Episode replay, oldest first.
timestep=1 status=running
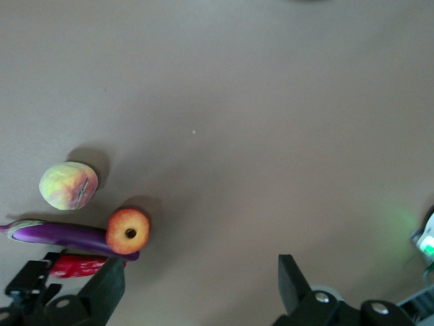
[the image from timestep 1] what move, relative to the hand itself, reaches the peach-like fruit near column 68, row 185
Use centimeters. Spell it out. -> Twenty centimetres to the left, zero centimetres up, twenty-two centimetres forward.
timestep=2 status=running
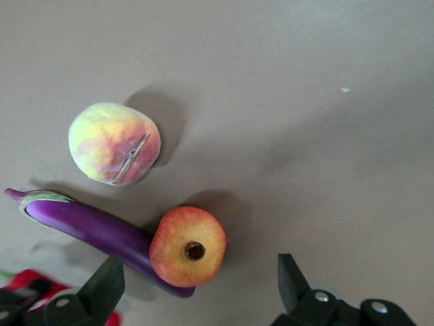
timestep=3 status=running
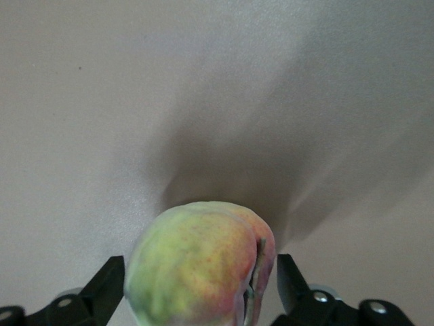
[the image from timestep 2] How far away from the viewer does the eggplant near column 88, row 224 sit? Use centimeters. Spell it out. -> Twenty-eight centimetres.
